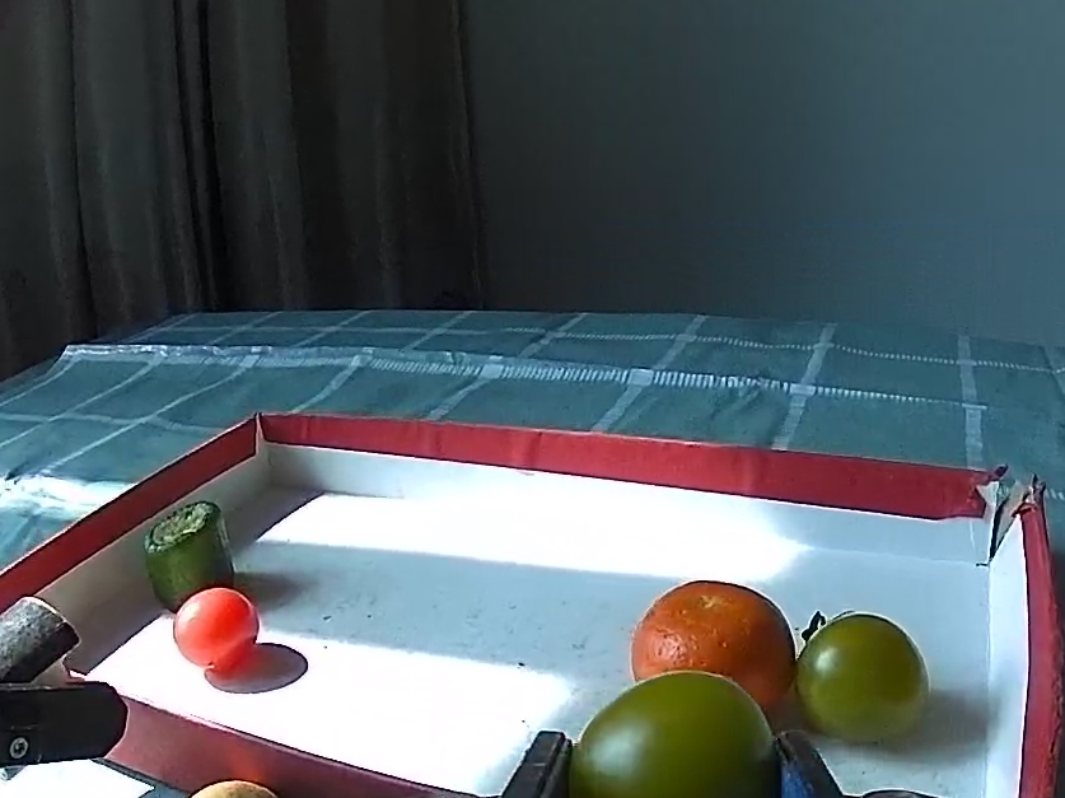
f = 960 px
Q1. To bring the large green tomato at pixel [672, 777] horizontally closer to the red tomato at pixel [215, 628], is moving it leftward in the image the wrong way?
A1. no

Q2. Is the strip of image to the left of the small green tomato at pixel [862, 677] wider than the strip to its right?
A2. yes

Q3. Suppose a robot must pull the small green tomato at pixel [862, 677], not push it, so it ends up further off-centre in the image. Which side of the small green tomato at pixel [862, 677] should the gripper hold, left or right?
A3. right

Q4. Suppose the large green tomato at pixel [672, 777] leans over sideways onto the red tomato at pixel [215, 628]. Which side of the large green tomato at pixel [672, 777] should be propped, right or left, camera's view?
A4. left

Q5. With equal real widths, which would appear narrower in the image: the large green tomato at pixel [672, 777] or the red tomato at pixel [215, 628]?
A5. the red tomato

